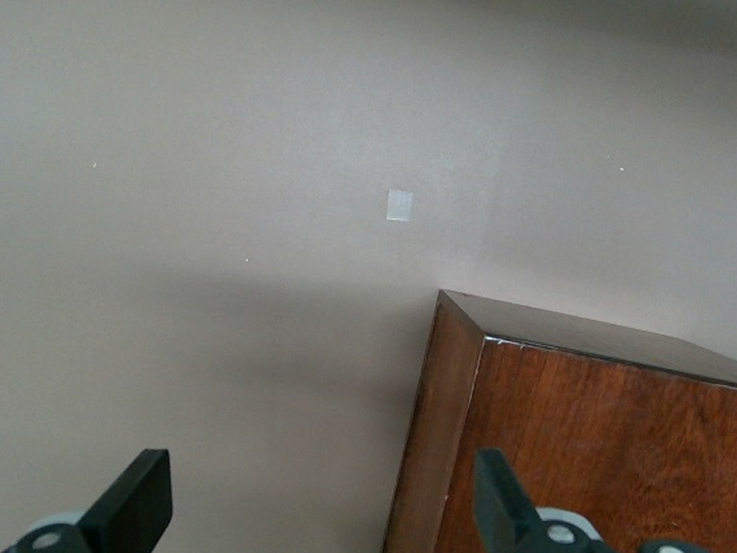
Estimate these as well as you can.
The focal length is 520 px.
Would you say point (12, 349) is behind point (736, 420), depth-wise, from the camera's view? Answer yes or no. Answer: yes
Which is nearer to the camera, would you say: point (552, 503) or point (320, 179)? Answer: Point (552, 503) is the nearer one.
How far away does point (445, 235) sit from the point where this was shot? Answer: Maybe 532 millimetres.
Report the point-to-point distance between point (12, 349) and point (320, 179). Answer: roughly 374 millimetres
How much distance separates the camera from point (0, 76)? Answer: Around 504 millimetres.
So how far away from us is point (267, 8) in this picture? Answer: Approximately 502 millimetres.
